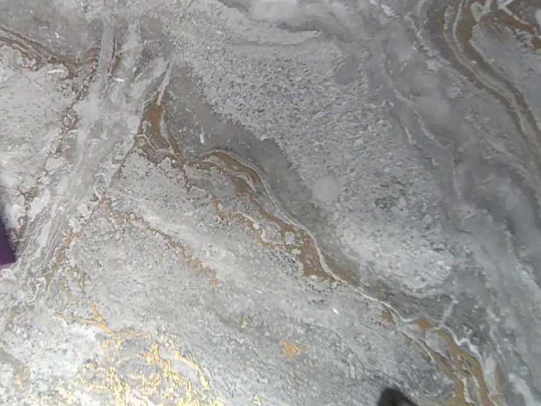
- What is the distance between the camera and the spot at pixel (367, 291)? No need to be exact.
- Depth: 23 centimetres.
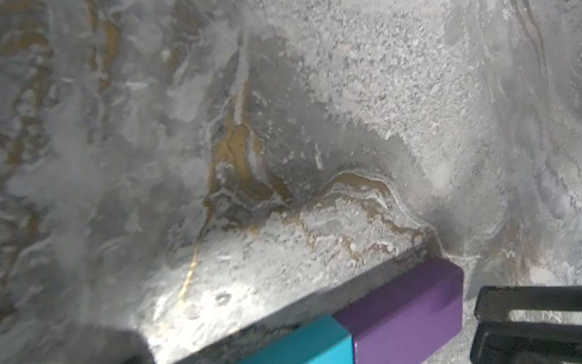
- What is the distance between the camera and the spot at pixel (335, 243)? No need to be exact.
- Depth: 13 centimetres.
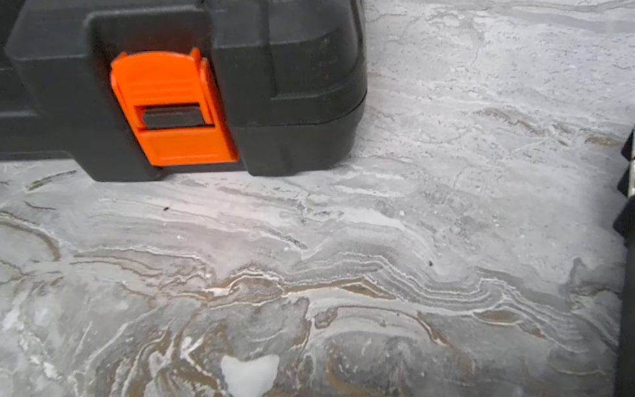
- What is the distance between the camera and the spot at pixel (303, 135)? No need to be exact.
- Depth: 19 centimetres.
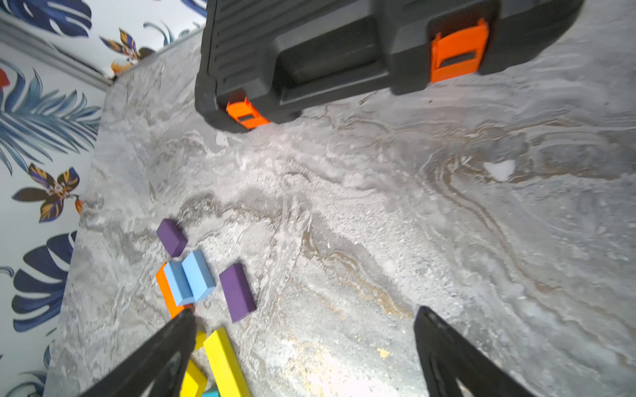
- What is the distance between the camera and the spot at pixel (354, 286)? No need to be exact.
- Depth: 23 centimetres.
